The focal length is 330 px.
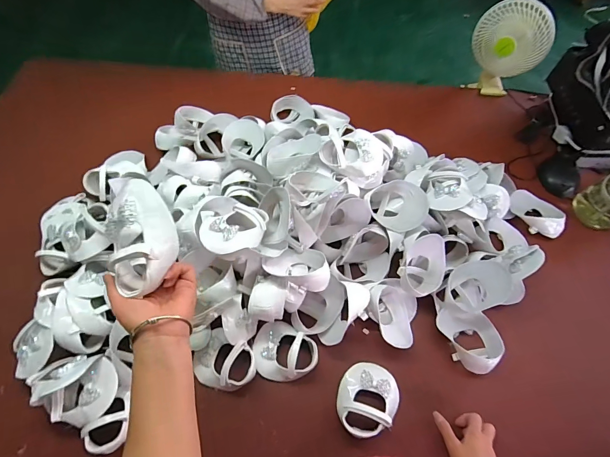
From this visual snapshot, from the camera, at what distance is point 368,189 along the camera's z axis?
793 mm

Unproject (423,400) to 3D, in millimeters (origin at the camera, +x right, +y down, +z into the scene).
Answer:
(250, 363, 700)

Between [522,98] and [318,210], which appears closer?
[318,210]

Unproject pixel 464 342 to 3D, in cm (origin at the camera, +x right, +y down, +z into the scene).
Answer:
(36.1, 25.8, 74.7)

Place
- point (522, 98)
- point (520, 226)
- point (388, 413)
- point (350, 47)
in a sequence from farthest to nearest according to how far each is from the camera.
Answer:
point (350, 47) > point (522, 98) > point (520, 226) > point (388, 413)

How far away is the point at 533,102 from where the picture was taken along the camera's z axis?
106.5 cm

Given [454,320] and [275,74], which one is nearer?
[454,320]

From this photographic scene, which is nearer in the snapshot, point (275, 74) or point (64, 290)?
point (64, 290)

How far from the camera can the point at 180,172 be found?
2.716 ft

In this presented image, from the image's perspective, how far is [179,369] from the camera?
386mm

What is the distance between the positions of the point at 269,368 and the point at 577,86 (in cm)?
108.0

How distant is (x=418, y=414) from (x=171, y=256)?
23.38 inches

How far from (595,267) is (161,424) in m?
1.01

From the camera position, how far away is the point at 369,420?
63.5cm

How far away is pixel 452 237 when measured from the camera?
0.77 metres

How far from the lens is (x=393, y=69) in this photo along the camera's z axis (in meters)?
2.21

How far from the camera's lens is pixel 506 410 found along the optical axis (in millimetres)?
693

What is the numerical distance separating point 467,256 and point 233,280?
0.55 m

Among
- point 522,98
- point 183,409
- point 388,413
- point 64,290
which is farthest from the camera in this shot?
point 522,98

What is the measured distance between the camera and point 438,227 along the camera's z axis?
0.79 meters

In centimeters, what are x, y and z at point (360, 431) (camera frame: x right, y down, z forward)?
(10.6, 38.2, 63.2)

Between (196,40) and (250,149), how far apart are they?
1.33 metres

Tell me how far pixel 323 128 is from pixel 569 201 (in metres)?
0.72
